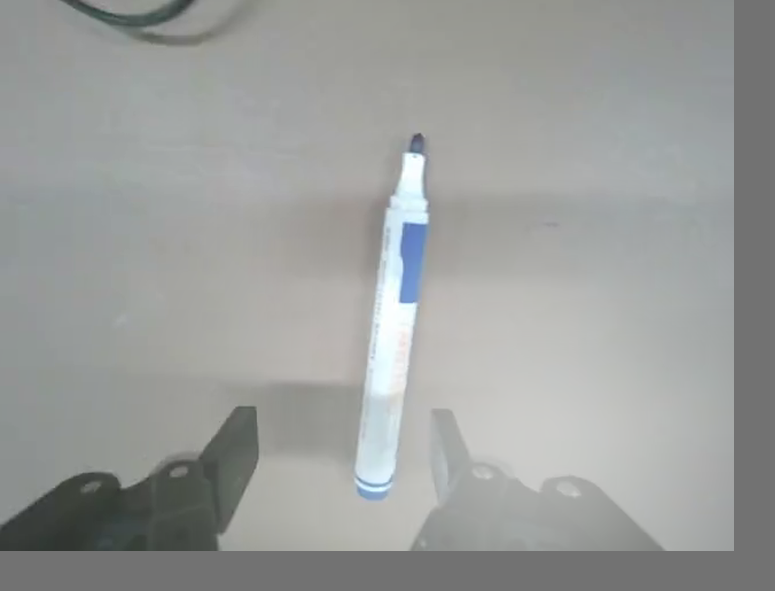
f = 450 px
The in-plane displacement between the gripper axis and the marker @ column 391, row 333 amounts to 1.6 cm right and 3.1 cm up.
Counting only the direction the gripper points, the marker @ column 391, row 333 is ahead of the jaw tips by 0.8 cm.
